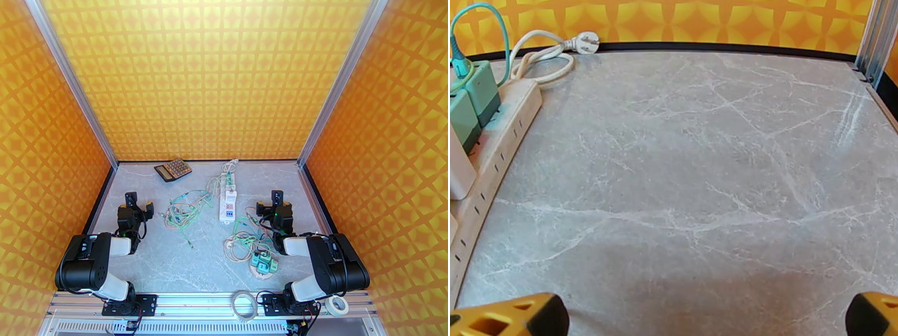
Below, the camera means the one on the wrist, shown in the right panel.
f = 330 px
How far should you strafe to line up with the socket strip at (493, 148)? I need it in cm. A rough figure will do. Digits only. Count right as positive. -17
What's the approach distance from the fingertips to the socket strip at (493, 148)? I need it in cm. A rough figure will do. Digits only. 13
